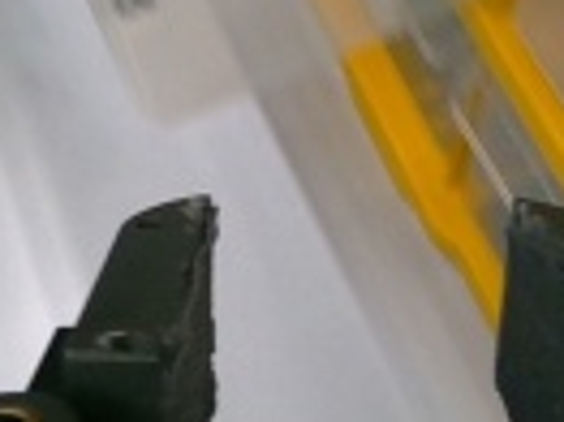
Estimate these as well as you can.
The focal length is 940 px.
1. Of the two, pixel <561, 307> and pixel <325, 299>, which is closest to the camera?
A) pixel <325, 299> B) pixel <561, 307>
B
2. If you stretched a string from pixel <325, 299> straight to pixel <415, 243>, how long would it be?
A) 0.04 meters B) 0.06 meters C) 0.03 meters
A
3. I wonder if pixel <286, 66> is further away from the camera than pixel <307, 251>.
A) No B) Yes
A
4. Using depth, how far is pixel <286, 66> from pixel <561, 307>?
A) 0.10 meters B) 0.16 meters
B
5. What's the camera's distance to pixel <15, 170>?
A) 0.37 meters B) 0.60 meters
A
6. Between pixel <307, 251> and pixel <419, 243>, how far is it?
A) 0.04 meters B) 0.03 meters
A
